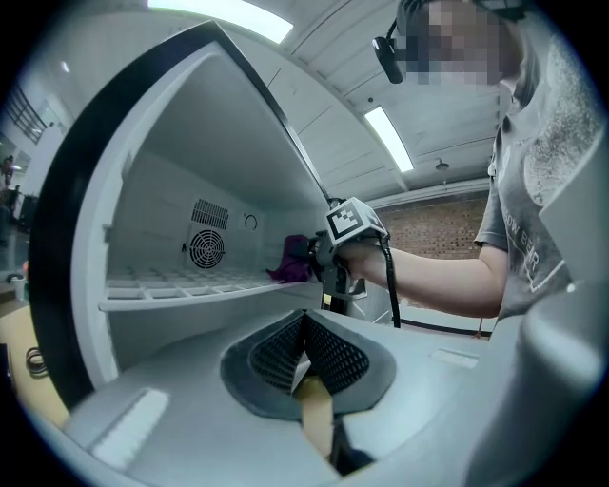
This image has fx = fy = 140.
[request] How far back from the lens is point (369, 302)?
[reply] about 445 mm
[request] From this vantage point, how far off is point (352, 344)?
[reply] about 61 mm
[request] Which of these two is further from the camera: point (429, 318), point (404, 317)?
[reply] point (404, 317)
[request] What's the z-distance of point (400, 333) from the camera?
[reply] about 62 mm
[request] Given point (366, 251) and point (271, 324), return the one farther from the camera.
[reply] point (366, 251)
[request] I need the actual distance from point (429, 318) to point (404, 317), not the on-screen one.
[reply] about 483 mm
